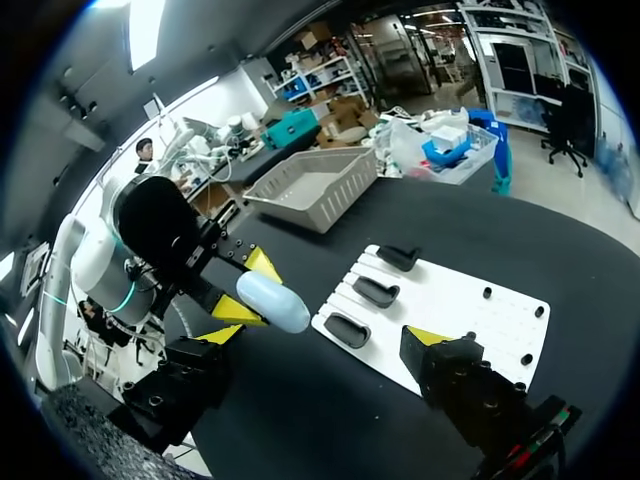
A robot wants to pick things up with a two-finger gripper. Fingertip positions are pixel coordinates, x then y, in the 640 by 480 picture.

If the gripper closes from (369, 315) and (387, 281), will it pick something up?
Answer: Yes

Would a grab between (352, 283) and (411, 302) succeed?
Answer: Yes

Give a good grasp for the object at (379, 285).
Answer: [[367, 312], [387, 282]]

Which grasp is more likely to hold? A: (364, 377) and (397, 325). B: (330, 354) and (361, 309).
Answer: B

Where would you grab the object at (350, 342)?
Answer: [[339, 351], [362, 318]]

